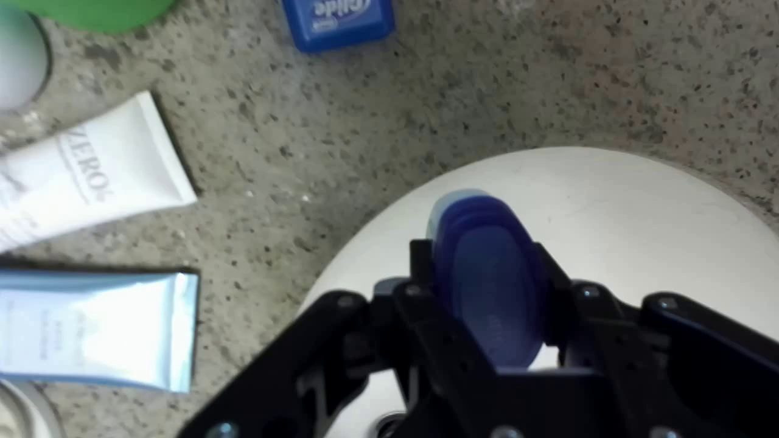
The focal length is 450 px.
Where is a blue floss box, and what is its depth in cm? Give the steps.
Location: (331, 23)
Opposite edges: (289, 26), (394, 26)
Size in pixels = 394 − 289 = 105 px
True size ≈ 3.9 cm
Depth = focal length × true size / size in pixels = 450 × 3.9 / 105 = 16.7 cm
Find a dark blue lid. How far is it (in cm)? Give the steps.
Location: (490, 285)
Opposite edges: (434, 283), (543, 280)
Size in pixels = √((543 − 434)² + (283 − 280)²) = 109 px
True size ≈ 3.5 cm
Depth = focal length × true size / size in pixels = 450 × 3.5 / 109 = 14.4 cm
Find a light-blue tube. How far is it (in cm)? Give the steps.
Location: (98, 327)
Opposite edges: (96, 383), (99, 273)
Size in pixels = √((99 − 96)² + (383 − 273)²) = 110 px
True size ≈ 4.6 cm
Depth = focal length × true size / size in pixels = 450 × 4.6 / 110 = 18.8 cm
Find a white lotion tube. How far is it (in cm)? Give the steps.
Location: (98, 175)
Opposite edges: (73, 127), (98, 223)
Size in pixels = √((98 − 73)² + (223 − 127)²) = 99 px
True size ≈ 3.7 cm
Depth = focal length × true size / size in pixels = 450 × 3.7 / 99 = 16.8 cm
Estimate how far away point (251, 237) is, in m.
0.20
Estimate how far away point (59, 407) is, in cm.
20.2
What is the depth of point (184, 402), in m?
0.21
